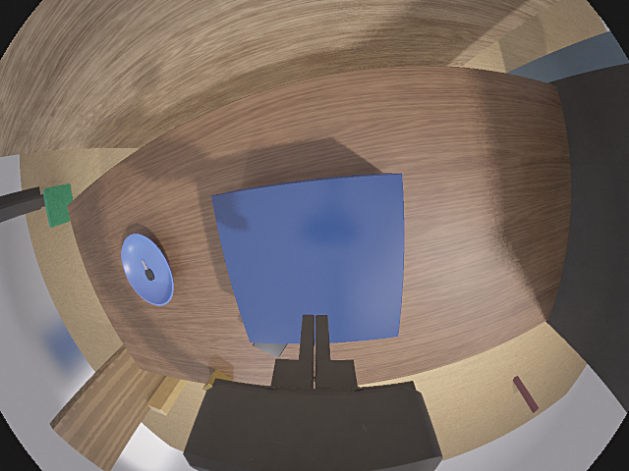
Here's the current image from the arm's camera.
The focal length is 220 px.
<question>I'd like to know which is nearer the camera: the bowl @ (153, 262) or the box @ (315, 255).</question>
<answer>The box.</answer>
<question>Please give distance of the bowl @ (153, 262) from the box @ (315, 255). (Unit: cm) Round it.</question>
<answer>Roughly 31 centimeters.</answer>
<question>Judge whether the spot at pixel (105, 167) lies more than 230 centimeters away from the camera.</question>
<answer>No.</answer>
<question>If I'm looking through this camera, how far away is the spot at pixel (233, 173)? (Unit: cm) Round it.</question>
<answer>Roughly 28 centimeters.</answer>
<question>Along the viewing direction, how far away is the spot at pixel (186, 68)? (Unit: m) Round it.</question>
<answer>Roughly 0.31 meters.</answer>
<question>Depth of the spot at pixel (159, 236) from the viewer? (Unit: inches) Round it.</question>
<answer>Roughly 12 inches.</answer>
